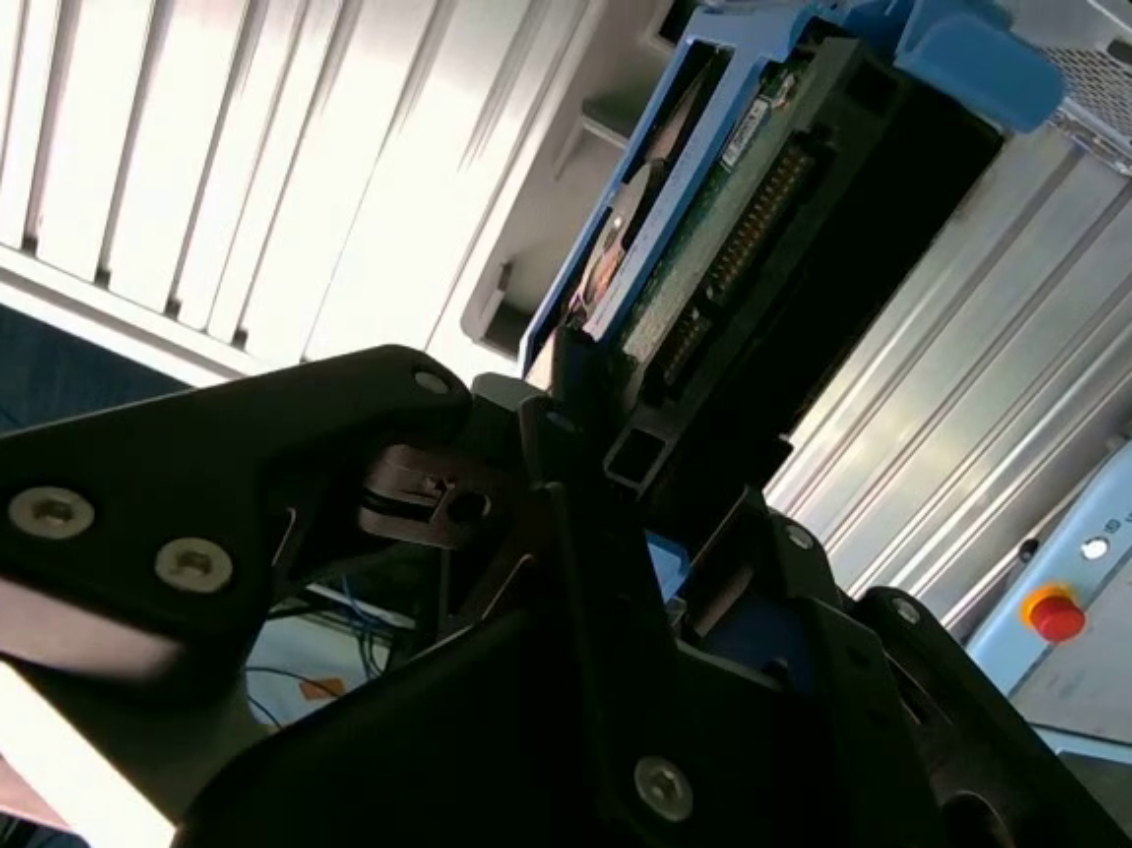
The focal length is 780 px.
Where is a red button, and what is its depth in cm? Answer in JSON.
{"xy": [1058, 618], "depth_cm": 48.8}
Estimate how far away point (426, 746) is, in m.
0.068
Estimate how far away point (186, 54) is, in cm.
38.0
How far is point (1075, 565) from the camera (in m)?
0.489
